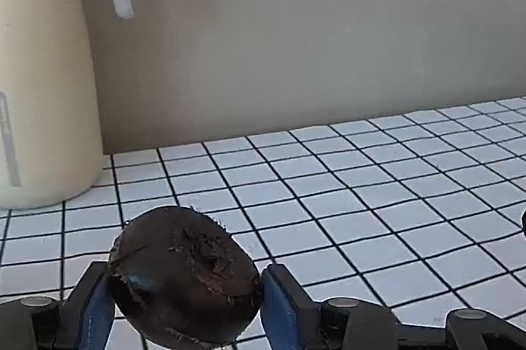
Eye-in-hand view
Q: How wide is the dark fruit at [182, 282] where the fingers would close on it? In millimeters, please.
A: ~40 mm.
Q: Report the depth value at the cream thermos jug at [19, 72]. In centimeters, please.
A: ~44.4 cm.
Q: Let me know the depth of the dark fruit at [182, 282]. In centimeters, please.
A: ~13.5 cm.
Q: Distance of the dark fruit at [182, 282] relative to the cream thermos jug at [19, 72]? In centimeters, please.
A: ~34.8 cm.
